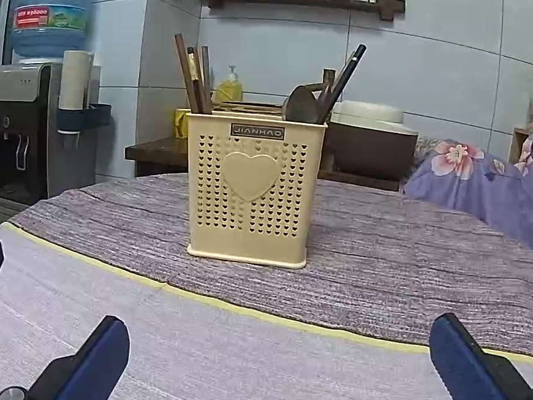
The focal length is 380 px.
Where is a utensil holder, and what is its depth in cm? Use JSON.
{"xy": [252, 167], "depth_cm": 37.4}
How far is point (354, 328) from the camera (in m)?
0.31
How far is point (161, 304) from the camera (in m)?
0.31
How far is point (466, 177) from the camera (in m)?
0.86
